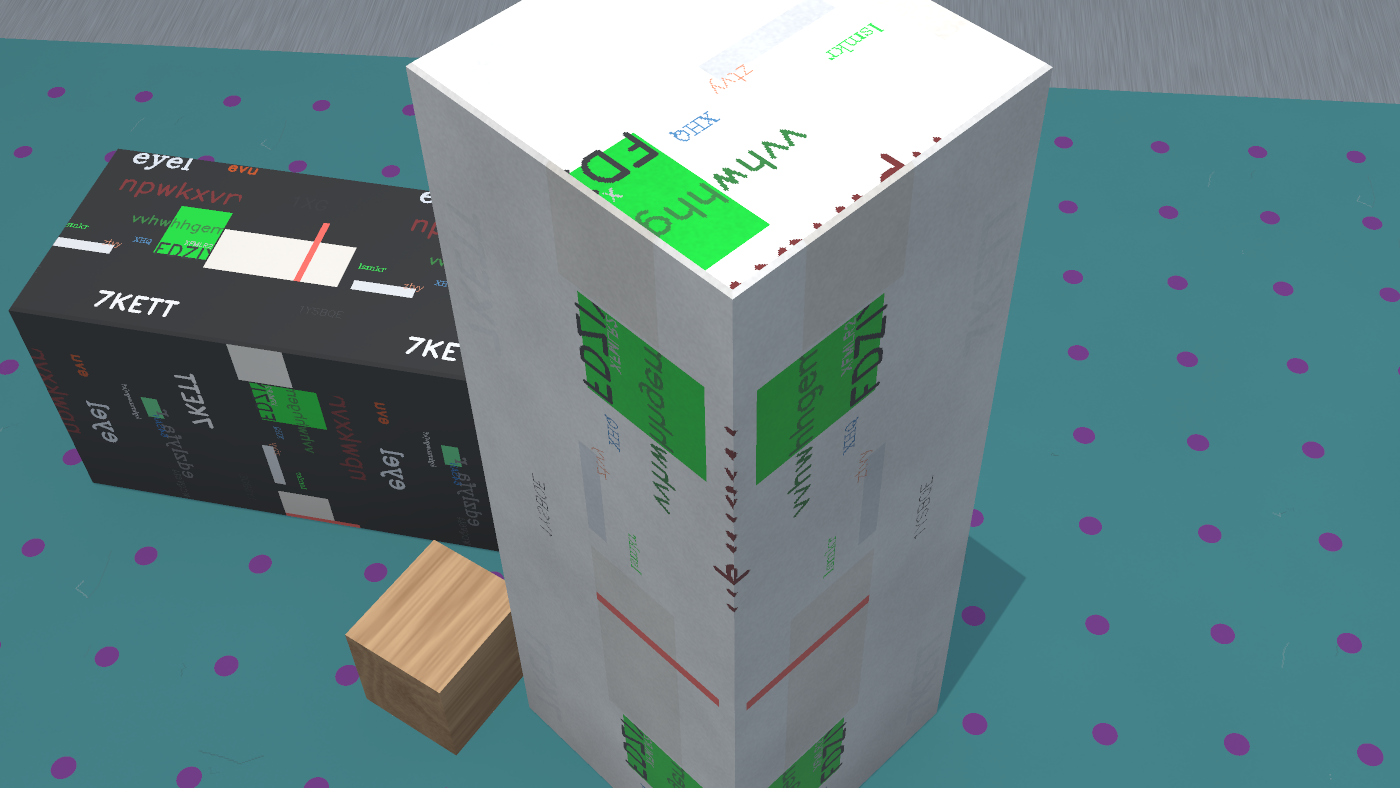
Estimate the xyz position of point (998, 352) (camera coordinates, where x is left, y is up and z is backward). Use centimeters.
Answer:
(-5.8, 0.8, -31.5)

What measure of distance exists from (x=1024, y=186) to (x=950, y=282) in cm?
2.1

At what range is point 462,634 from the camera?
1.323 feet

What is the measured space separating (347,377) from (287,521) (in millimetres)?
74

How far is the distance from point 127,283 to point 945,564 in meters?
0.22

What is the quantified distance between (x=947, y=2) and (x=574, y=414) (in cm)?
162.3

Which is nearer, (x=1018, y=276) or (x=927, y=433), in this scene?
(x=927, y=433)

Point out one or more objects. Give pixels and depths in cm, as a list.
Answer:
- block [439,647]: 40.1 cm

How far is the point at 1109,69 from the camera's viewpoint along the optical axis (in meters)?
1.75

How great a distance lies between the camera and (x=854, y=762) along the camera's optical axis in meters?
0.39

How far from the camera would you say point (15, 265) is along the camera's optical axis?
0.54 m

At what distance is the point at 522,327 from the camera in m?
0.29

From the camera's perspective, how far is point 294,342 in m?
0.41

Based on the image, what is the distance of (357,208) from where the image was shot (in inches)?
17.39

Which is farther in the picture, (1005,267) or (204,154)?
(204,154)

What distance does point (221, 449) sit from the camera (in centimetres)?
44.7

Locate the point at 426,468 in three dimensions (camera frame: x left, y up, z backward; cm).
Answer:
(7.3, -2.0, -43.3)

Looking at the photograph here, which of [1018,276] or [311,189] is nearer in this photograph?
[311,189]
